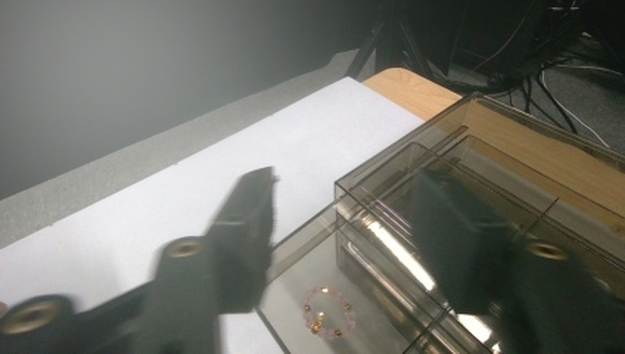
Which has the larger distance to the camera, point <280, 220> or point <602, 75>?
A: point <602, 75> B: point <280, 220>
A
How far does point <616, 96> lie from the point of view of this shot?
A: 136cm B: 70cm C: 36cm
A
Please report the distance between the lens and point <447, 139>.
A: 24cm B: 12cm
A
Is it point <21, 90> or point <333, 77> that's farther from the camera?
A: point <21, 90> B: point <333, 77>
B
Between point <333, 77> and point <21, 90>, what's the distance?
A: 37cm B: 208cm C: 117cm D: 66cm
C
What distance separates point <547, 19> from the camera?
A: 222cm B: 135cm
B
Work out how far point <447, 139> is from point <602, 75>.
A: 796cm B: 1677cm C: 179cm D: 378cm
C
